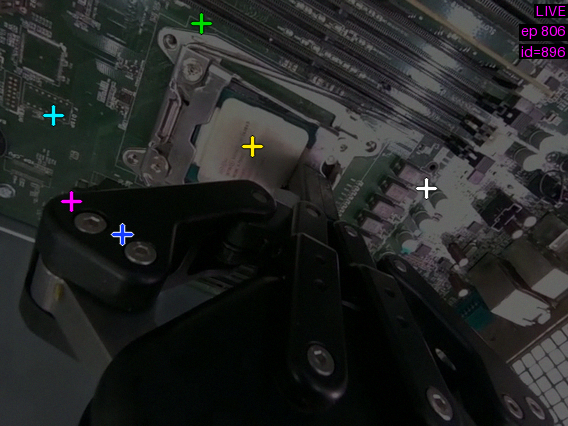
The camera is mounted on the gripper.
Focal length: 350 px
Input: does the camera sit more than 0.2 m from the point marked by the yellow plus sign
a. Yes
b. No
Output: b
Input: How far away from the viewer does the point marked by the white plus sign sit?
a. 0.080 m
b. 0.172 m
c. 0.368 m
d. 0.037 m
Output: b
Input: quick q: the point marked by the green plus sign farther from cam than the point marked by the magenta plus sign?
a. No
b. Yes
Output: b
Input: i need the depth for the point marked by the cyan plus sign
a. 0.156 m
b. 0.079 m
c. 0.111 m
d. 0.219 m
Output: a
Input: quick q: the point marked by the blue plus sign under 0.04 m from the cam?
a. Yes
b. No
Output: b
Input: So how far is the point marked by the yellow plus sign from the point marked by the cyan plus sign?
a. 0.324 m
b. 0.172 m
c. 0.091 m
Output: c
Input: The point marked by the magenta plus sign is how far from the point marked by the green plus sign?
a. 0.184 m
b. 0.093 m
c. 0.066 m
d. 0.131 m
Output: b
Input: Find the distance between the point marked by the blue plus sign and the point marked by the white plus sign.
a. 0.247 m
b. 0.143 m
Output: b
